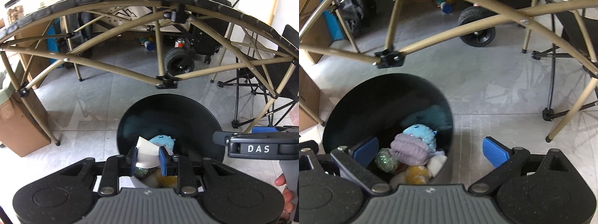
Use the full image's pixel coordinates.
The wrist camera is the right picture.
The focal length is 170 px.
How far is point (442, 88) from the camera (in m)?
0.62
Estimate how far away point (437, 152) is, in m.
0.43
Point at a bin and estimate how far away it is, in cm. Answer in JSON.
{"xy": [376, 98], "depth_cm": 33.3}
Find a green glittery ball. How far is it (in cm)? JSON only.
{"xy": [386, 161], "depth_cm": 39.4}
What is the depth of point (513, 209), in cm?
4.1
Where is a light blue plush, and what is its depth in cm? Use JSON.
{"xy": [420, 133], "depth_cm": 40.8}
